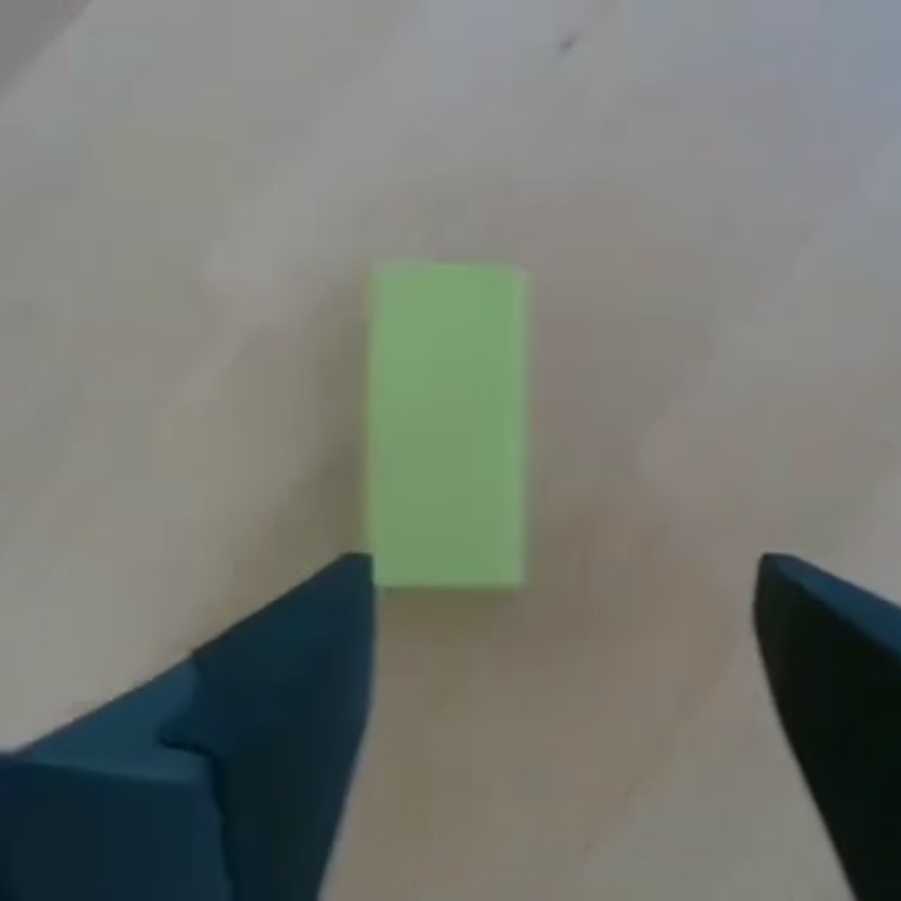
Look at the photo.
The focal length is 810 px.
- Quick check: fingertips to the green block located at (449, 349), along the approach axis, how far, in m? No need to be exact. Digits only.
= 0.06
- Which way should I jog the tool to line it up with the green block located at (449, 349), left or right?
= left
